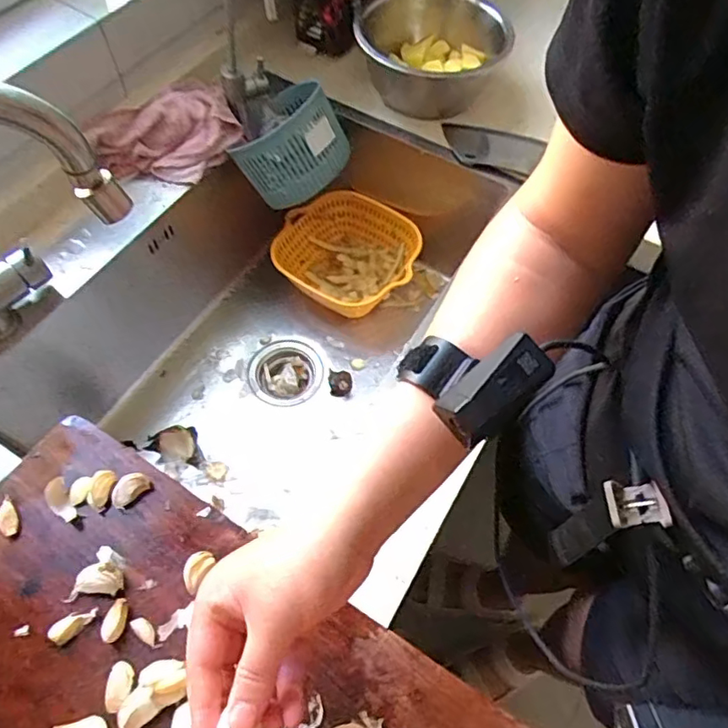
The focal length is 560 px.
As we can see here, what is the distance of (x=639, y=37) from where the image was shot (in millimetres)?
232

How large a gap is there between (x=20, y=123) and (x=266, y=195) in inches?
16.61

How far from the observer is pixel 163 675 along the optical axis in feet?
1.38

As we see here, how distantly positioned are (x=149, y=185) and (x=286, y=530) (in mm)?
469

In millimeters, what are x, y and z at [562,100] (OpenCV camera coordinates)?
(104, -138, 294)

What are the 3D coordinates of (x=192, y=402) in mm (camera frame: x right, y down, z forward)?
(-242, 54, 792)

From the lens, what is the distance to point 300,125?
2.282ft

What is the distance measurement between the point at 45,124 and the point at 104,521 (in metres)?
0.31

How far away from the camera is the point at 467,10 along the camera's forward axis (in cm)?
75.7

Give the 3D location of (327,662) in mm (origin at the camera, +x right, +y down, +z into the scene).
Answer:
(-29, 233, 436)

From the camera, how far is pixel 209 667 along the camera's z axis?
315 millimetres

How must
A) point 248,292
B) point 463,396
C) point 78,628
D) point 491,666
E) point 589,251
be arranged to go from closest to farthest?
1. point 463,396
2. point 589,251
3. point 78,628
4. point 248,292
5. point 491,666

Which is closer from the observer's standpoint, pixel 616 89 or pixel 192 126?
pixel 616 89

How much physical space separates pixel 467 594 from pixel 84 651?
891mm

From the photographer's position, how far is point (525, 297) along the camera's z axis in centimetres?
35.6

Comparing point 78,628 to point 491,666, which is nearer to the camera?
point 78,628

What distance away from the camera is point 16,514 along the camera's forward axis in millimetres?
470

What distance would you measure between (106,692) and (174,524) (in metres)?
0.13

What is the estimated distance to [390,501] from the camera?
13.14 inches

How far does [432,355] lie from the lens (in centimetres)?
35.2

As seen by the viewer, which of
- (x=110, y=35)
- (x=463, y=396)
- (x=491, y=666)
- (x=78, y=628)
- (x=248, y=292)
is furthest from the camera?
(x=491, y=666)

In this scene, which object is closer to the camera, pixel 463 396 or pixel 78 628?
pixel 463 396

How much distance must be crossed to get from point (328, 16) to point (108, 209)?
54.7cm
